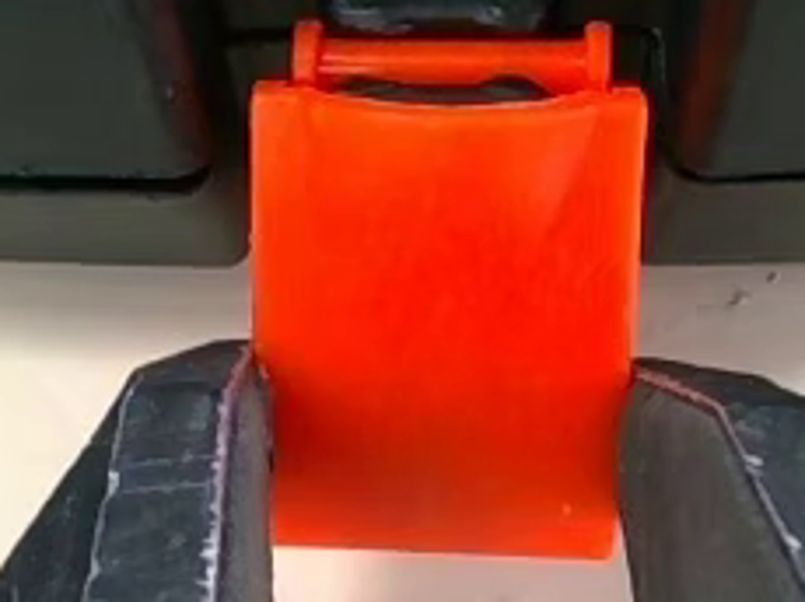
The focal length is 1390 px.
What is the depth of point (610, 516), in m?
0.10
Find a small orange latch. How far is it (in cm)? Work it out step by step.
Pixel: (442, 239)
Edge pixels: (449, 40), (449, 551)
Apparent size = 551 - 40 = 511 px
Actual size ≈ 3.8 cm
Depth = focal length × actual size / apparent size = 1390 × 3.8 / 511 = 10.3 cm
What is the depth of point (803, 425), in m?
0.08
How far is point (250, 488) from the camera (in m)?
0.09
